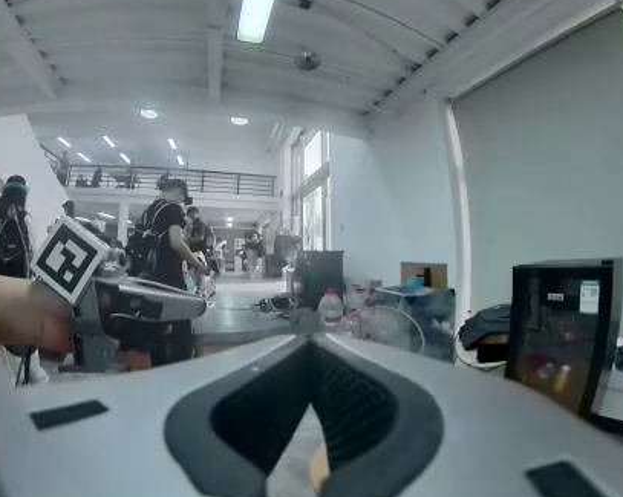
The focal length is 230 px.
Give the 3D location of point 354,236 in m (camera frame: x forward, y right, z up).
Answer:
(3.361, 0.635, 0.176)

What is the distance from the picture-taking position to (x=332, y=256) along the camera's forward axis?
303.2 centimetres

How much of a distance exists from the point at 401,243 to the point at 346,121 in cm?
171.7

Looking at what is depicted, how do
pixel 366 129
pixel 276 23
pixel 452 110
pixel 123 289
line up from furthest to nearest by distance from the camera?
pixel 366 129
pixel 452 110
pixel 276 23
pixel 123 289

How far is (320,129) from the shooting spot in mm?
2694

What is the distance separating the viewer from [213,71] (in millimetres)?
1636

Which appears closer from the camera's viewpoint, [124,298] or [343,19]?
[124,298]

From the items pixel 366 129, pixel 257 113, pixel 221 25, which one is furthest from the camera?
pixel 366 129

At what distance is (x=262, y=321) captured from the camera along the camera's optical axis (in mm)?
2726

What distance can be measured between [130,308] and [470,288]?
7.491ft

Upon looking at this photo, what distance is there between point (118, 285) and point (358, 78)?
273.8 cm

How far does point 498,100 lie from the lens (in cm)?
139.2

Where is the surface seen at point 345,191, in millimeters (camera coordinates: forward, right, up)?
(3627, 552, 916)

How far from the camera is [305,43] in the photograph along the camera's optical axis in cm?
155.9

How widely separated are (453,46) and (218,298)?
15.131 feet

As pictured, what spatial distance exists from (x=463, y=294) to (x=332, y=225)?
8.378 ft

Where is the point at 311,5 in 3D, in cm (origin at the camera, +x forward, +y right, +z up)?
(116.2, 0.1, 180.3)

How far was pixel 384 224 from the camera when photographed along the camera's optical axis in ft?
8.830

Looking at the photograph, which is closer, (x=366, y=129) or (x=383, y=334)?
(x=383, y=334)

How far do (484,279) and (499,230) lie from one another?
429 mm

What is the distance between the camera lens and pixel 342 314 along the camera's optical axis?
2.431m

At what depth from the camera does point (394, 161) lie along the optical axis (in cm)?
249.1

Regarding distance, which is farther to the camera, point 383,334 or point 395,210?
point 395,210
